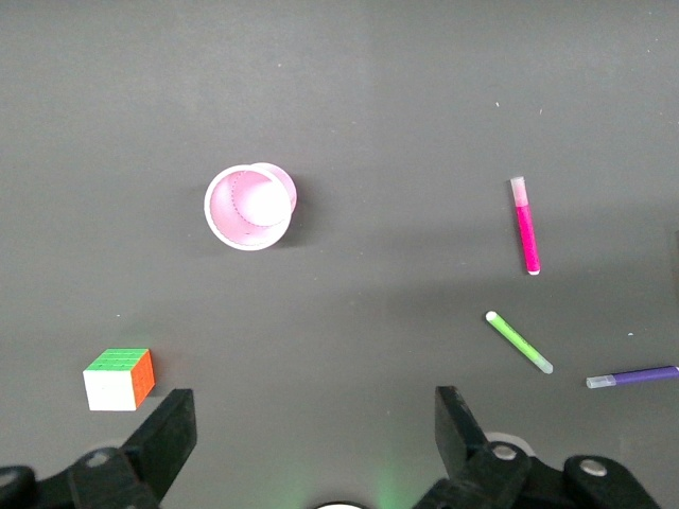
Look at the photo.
**Question:** Could you estimate how far the surface at 609,426 is from the camera in cm? Format: JSON
**Answer:** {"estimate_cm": 62.7}

**Question:** Find the distance between the surface at 87,384 and the camera. Give it in cm. Format: JSON
**Answer:** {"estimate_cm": 53.1}

**Question:** Find out if the surface at 125,102 is farther than 100 centimetres from the camera
Format: JSON
**Answer:** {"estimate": false}

**Question:** What distance separates the surface at 50,446 from the camera in cm? Format: JSON
**Answer:** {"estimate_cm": 62.7}

**Question:** Out of the surface at 278,477 and the surface at 155,103, which is closer in? Format: JSON
**Answer:** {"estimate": "surface at 155,103"}

**Question:** Give me the range from the camera to the surface at 376,179. Give it in cm. Format: JSON
**Answer:** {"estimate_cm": 51.7}

**Question:** how far the surface at 155,103 from the surface at 376,179
Give it in cm. Format: JSON
**Answer:** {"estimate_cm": 28.1}

